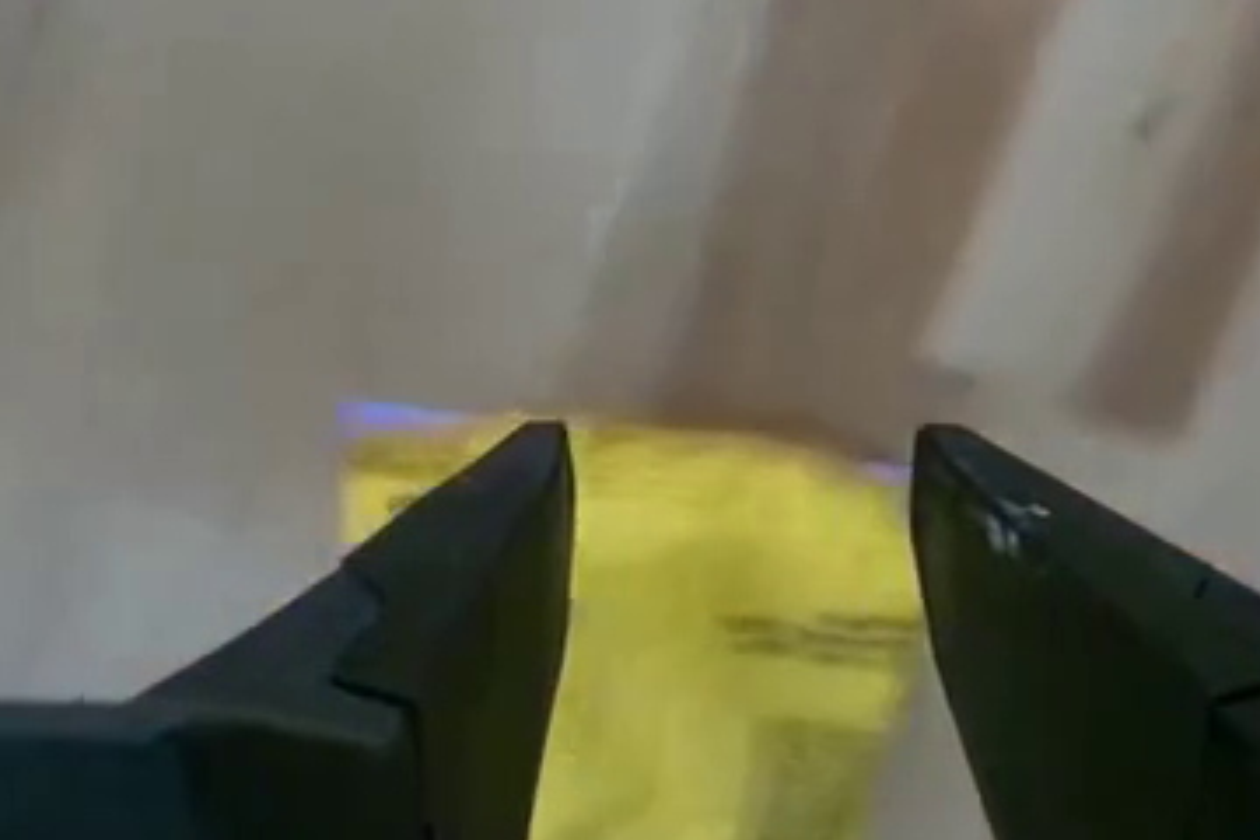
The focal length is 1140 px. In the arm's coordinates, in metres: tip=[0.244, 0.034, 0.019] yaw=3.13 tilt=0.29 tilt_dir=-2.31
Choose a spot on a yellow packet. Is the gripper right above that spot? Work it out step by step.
Yellow packet: pixel (733, 593)
Going straight down, the gripper lands at: (685, 408)
Error right in the picture ≈ 0.004 m
Error up in the picture ≈ -0.021 m
Picture right, in the arm's axes = (cos(yaw), sin(yaw)) = (cos(3.13), sin(3.13)) = (-1.000, 0.012)
Picture up, in the arm's axes = (-sin(yaw), cos(yaw)) = (-0.012, -1.000)
Move = error right * picture right + error up * picture up = 0.004 * (-1.000, 0.012) + (-0.021) * (-0.012, -1.000) = (-0.004, 0.021) m
New position = tip + move = (0.244, 0.034) + (-0.004, 0.021) = (0.240, 0.055) m
Length of the move = sqrt((-0.004)^2 + 0.021^2) = 0.021 m
Lined up (within 0.02 m)? 0.021 >= 0.02, so no
